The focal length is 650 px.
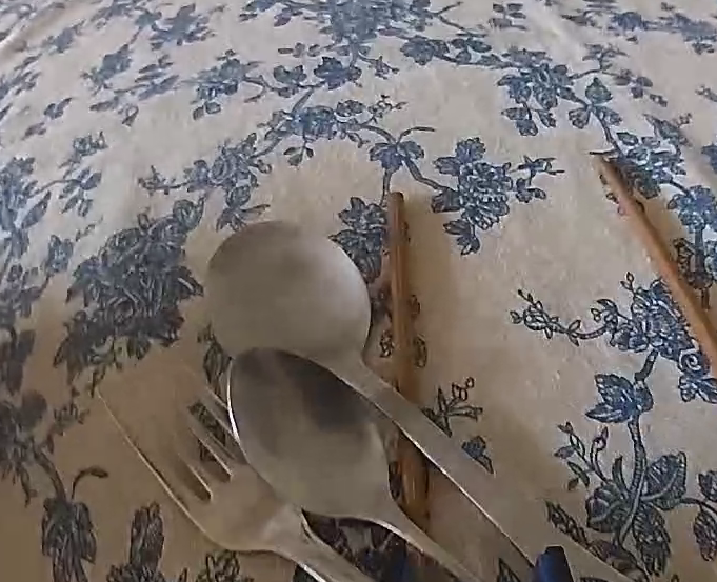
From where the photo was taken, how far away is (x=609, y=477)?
0.461ft

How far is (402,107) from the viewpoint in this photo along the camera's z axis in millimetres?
249

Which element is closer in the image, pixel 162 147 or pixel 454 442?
pixel 454 442

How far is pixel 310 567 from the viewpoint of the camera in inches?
5.26

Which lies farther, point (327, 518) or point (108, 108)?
point (108, 108)

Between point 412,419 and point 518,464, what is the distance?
28 mm

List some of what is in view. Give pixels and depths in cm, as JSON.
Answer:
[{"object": "metal fork", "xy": [224, 502], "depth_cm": 15.0}, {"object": "brown chopstick", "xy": [409, 376], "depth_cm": 16.7}, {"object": "metal spoons", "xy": [309, 418], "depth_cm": 14.8}, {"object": "counter", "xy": [582, 7], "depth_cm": 30.6}]

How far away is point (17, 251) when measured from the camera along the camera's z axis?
0.750ft

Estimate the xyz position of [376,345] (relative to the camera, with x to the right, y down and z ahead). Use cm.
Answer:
(0.5, 1.5, 17.5)

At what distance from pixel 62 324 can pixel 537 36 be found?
0.24 metres

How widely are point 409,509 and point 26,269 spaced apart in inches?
6.65

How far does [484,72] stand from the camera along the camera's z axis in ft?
0.86

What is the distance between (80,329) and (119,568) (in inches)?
3.23

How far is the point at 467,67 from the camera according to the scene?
267 mm

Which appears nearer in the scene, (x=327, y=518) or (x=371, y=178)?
(x=327, y=518)

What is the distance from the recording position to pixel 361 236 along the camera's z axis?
0.669 feet

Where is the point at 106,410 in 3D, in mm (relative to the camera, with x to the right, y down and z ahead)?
(-73, 31, 173)

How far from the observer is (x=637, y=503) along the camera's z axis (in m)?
0.14
